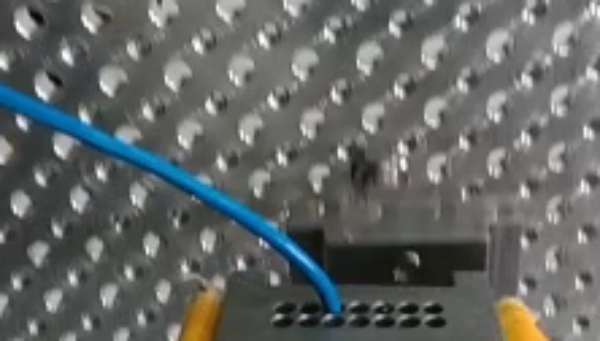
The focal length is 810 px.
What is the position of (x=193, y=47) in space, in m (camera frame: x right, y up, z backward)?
(-0.032, 0.037, -0.253)

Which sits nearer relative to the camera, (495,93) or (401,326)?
(401,326)

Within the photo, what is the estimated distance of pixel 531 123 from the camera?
0.853ft

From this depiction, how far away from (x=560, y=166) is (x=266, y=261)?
0.350 ft

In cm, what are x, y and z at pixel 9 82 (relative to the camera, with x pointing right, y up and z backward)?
(-9.0, 2.7, -26.0)

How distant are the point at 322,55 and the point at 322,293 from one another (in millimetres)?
143

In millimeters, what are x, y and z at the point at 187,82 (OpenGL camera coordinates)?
(-35, 27, -258)

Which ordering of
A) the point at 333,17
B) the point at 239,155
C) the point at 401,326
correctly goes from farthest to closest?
the point at 239,155 > the point at 333,17 > the point at 401,326

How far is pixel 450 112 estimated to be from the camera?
259mm

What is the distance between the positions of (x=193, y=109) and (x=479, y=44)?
92mm

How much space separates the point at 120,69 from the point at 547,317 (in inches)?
6.88

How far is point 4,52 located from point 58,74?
0.056ft

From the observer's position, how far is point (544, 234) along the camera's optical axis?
279 mm

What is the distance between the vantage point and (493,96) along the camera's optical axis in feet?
0.840

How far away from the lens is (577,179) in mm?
269

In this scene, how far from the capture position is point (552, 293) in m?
0.290

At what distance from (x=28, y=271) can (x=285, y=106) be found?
0.112 m

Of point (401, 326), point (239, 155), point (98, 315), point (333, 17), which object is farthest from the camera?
point (98, 315)

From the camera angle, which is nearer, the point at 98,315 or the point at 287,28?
the point at 287,28

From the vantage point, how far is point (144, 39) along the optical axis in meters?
0.253

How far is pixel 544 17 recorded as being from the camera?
0.244 metres

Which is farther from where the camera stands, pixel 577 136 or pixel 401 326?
pixel 577 136

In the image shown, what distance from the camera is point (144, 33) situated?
25.1cm
